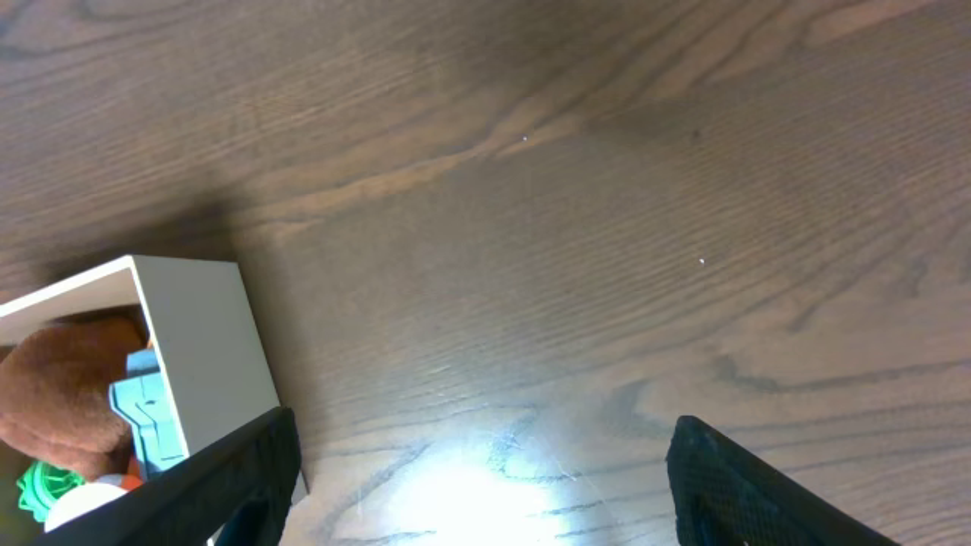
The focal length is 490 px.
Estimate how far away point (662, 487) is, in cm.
33.2
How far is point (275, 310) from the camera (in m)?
0.375
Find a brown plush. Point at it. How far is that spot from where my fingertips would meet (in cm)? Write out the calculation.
Where the fingertips would meet: pixel (479, 451), depth: about 9.5 cm
Brown plush: pixel (62, 426), depth: about 30.6 cm
Forward = object depth - fingertip depth = 30.6 - 9.5 = 21.1 cm
Right of the fingertips: about -26.2 cm
Down from the fingertips: about 6.3 cm
Total distance = sqrt(forward^2 + right^2 + down^2) = sqrt(21.1^2 + (-26.2)^2 + 6.3^2) = 34.2 cm
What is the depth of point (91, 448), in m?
0.313
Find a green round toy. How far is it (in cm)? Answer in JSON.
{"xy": [46, 483], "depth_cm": 33.5}
